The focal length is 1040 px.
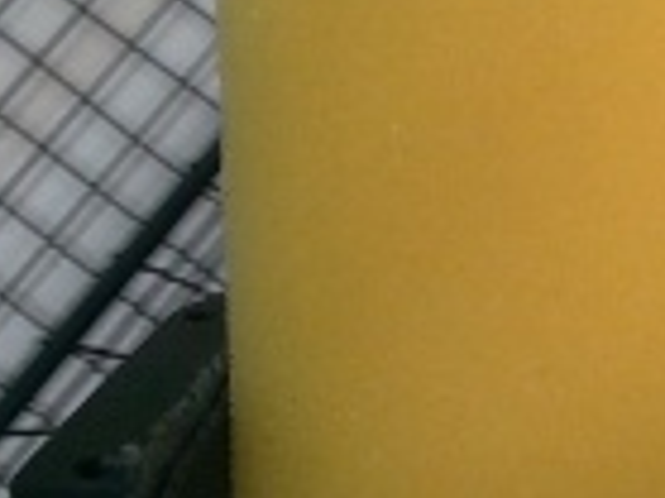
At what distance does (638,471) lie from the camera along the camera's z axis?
0.072 metres

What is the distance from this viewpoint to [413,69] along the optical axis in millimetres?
77

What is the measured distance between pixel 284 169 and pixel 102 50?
0.149m

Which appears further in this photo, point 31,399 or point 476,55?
point 31,399

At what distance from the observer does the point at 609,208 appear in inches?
2.89

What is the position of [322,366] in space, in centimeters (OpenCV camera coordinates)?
(0.0, 0.9, 7.8)

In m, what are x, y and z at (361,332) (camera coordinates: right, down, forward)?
(0.002, 0.006, 0.077)

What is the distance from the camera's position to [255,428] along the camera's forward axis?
3.16 inches

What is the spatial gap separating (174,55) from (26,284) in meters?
0.052

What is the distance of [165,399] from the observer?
78mm

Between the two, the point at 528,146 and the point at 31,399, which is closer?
the point at 528,146

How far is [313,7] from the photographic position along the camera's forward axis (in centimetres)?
7.8

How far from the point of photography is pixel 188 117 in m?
0.213

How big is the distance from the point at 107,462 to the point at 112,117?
15.2 cm

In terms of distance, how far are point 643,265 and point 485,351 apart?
0.043 feet

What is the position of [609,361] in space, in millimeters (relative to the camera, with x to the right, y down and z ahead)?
(20, 8, 73)

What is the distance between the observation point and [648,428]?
72mm

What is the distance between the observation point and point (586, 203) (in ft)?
0.242

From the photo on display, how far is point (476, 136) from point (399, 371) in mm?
18

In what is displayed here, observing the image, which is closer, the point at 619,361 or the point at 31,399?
the point at 619,361

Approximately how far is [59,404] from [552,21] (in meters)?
0.156
